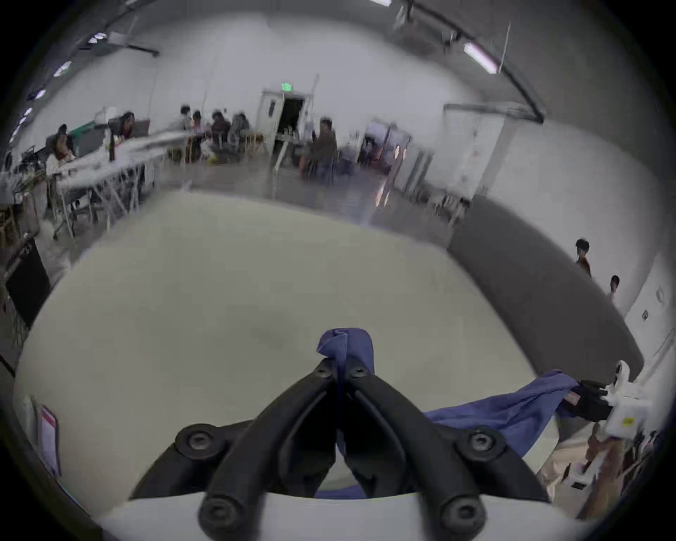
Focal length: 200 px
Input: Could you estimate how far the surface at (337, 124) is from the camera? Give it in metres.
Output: Approximately 5.28 metres
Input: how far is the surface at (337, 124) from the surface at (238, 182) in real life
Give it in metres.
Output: Approximately 4.41 metres
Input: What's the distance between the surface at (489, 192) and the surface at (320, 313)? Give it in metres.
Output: Approximately 8.46 metres
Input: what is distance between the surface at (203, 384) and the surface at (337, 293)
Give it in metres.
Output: Approximately 0.47 metres
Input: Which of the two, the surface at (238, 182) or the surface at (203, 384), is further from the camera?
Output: The surface at (238, 182)
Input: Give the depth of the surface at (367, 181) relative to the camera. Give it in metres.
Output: Approximately 6.14 metres
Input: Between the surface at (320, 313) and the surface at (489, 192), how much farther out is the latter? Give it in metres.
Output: Approximately 5.29 metres
